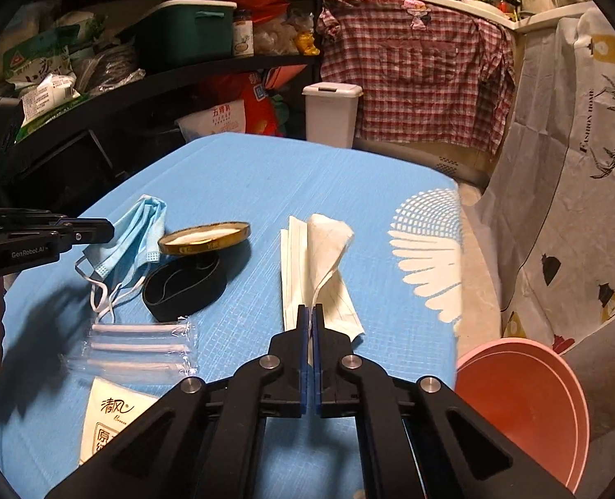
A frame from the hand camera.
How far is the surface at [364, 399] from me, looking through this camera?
6.0 centimeters

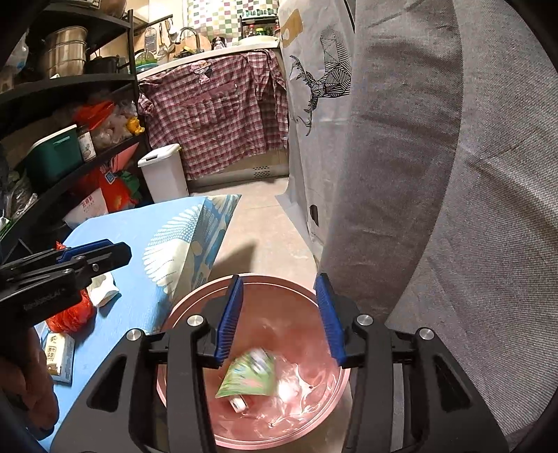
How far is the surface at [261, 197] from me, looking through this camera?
114.4 centimeters

